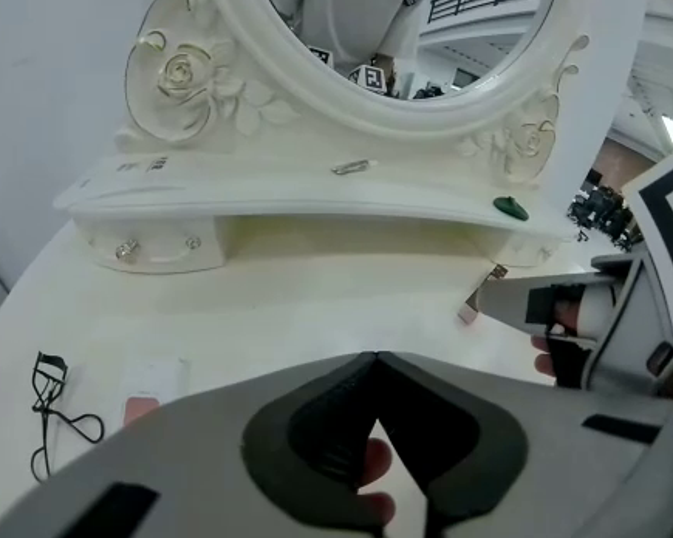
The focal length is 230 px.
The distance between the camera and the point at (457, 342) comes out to 218mm.
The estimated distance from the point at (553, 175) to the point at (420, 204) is 394mm.
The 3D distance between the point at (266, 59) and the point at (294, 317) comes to 269mm.
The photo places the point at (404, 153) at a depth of 290mm.
